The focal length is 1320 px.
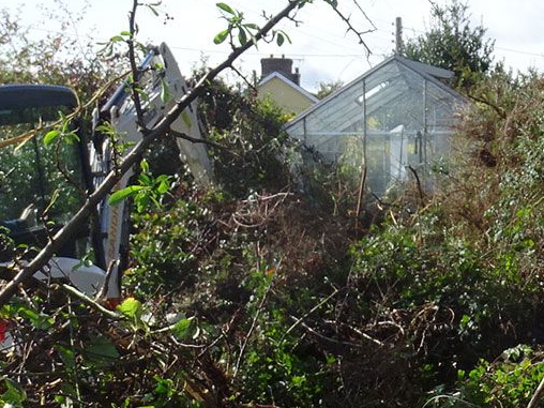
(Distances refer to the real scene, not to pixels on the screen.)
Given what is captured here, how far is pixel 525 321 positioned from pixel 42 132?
312cm

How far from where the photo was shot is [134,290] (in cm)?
910

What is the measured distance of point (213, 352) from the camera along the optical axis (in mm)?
6163

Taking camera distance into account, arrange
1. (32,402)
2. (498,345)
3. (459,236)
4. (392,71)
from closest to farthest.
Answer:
1. (32,402)
2. (498,345)
3. (459,236)
4. (392,71)

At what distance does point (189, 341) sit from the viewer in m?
5.33

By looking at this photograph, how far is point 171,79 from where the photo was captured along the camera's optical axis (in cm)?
904

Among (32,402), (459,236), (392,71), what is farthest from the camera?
(392,71)

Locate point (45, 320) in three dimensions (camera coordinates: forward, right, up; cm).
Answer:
(444, -71, -37)

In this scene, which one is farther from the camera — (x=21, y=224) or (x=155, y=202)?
(x=21, y=224)

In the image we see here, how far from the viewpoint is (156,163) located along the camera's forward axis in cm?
1164

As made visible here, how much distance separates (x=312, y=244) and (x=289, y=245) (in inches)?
7.5

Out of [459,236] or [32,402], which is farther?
[459,236]

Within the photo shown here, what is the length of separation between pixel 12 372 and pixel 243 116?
7267 mm

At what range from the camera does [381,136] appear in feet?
50.6

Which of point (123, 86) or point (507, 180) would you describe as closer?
point (123, 86)

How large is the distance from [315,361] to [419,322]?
0.69 m

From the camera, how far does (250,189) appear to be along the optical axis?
1063 centimetres

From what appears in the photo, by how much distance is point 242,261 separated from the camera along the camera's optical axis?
8.85 m

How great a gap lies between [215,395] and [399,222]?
206 inches

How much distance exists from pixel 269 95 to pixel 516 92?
286 cm

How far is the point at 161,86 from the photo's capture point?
5.63 metres

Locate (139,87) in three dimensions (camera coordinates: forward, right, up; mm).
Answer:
(5376, -506, 461)

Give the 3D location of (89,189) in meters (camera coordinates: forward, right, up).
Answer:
(5.59, -0.72, 0.06)
